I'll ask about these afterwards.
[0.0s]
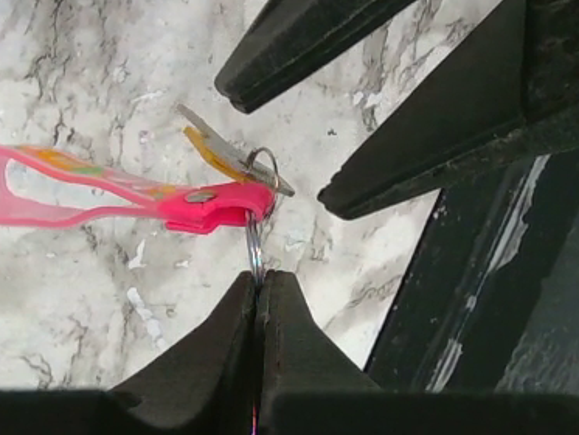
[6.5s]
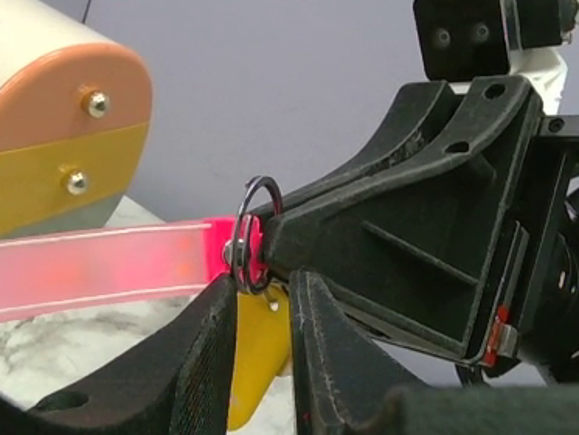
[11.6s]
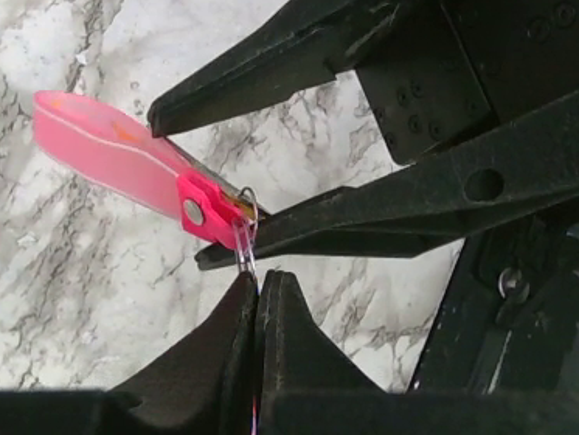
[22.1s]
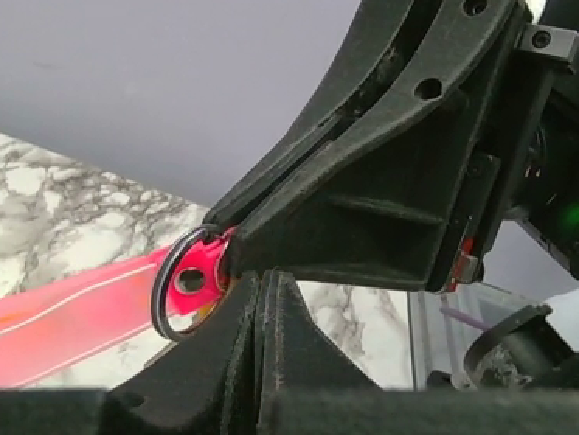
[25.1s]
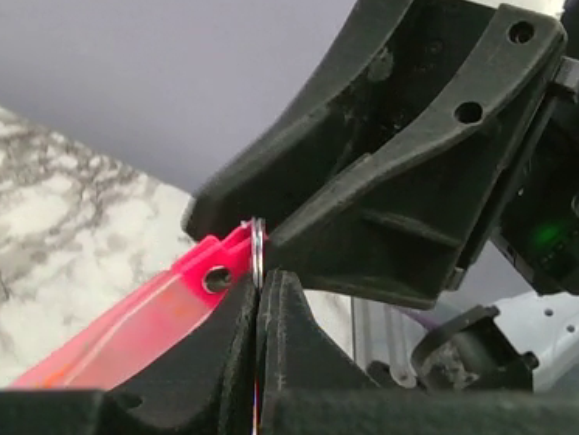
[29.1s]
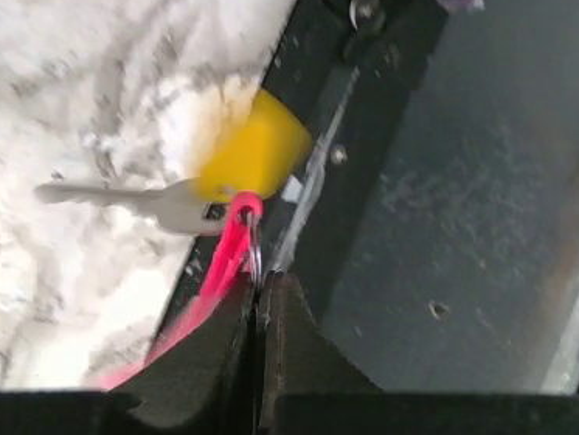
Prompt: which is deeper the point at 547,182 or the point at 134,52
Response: The point at 547,182, I'd say.

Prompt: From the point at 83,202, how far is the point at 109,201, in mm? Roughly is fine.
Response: Roughly 15 mm in a straight line.

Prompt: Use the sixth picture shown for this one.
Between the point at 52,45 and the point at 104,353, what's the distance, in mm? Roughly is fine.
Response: Estimated: 174 mm.

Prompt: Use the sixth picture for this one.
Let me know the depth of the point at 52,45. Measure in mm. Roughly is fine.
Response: Roughly 298 mm from the viewpoint.

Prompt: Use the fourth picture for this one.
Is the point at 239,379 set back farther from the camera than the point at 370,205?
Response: No

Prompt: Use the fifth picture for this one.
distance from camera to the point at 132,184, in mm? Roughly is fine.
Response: About 661 mm.

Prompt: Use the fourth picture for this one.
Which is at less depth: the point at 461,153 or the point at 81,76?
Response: The point at 461,153 is the nearer one.

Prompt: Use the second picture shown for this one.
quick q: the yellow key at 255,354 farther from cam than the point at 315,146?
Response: No

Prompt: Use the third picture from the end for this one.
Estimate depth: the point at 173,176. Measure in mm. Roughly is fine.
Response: Somewhere near 747 mm.

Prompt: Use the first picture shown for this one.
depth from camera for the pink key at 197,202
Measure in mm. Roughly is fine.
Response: Its depth is about 138 mm.

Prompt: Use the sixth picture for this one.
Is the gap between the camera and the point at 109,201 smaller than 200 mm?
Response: No

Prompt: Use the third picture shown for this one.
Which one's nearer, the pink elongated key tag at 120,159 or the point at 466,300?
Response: The pink elongated key tag at 120,159 is nearer.

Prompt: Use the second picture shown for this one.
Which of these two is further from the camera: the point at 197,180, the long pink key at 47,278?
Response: The point at 197,180.

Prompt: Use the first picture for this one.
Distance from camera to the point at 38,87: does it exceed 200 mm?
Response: Yes

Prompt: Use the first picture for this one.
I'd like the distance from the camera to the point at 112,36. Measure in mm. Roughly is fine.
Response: I'd say 293 mm.

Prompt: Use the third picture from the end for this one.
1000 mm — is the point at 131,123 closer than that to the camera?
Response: Yes

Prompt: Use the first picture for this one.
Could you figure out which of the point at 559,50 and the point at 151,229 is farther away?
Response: That's the point at 151,229.

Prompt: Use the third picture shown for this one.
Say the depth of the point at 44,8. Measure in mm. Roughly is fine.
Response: 390 mm.

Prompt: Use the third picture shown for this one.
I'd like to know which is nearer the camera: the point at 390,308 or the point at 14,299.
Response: It's the point at 14,299.

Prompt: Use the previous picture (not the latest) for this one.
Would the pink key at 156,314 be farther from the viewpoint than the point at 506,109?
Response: No

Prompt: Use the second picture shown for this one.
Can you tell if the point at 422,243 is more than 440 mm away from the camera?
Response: No

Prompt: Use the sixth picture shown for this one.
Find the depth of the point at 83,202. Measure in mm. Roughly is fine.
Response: Its depth is about 327 mm.

